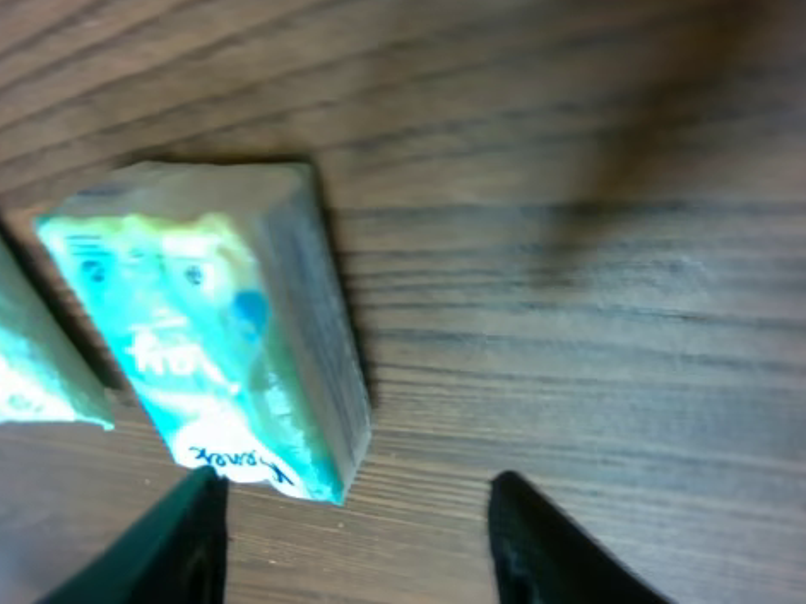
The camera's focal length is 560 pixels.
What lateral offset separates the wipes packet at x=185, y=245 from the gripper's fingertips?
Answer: About 31mm to the left, I think.
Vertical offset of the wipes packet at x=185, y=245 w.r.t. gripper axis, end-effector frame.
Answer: Should be 40mm up.
